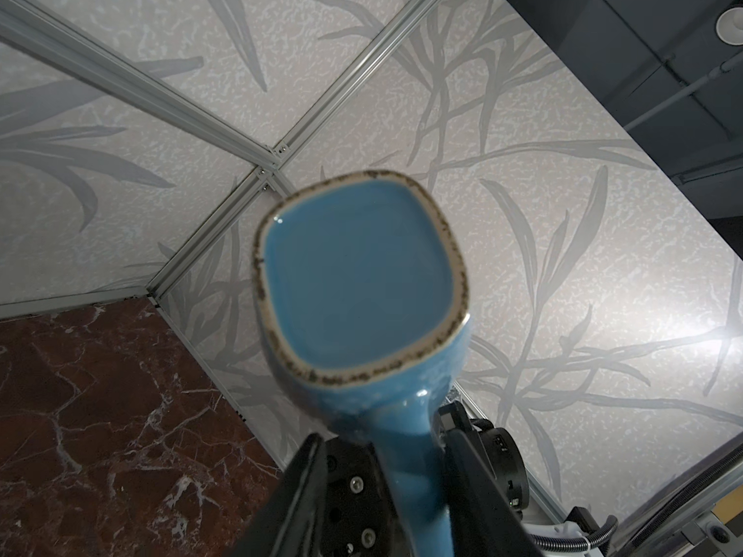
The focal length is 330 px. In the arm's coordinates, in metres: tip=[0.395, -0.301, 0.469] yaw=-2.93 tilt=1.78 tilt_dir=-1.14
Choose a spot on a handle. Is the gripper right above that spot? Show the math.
Handle: at (417, 458)
Spot straight below the gripper: below the image
Offset right in the image ≈ 0.002 m
Offset up in the image ≈ -0.011 m, ignoring height (the point only appears above the landing spot because of the viewpoint)
Image right, in the arm's axes = (cos(yaw), sin(yaw)) = (cos(-2.93), sin(-2.93)) = (-0.978, -0.210)
Image up, in the arm's axes = (-sin(yaw), cos(yaw)) = (0.210, -0.978)
Move = offset right · image right + offset up · image up = 0.002 · (-0.978, -0.210) + (-0.011) · (0.210, -0.978) = (-0.004, 0.010) m
Goal = tip + move = (0.395, -0.301) + (-0.004, 0.010) = (0.391, -0.291) m
Length of the move = √((-0.004)² + 0.010²) = 0.011 m
Lined up (within 0.02 m)? 0.011 < 0.02, so yes
